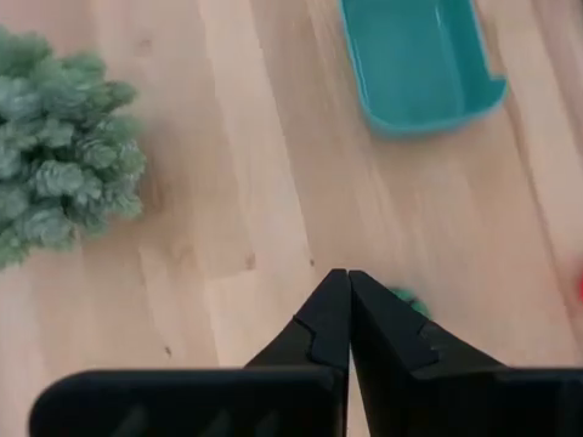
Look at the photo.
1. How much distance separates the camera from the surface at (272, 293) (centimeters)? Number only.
31.4
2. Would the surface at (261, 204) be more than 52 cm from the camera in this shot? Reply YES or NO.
NO
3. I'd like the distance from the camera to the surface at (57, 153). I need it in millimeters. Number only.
230
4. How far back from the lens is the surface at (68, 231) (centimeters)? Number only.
24.5
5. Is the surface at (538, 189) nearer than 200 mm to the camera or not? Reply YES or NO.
NO
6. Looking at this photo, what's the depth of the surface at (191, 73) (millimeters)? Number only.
341
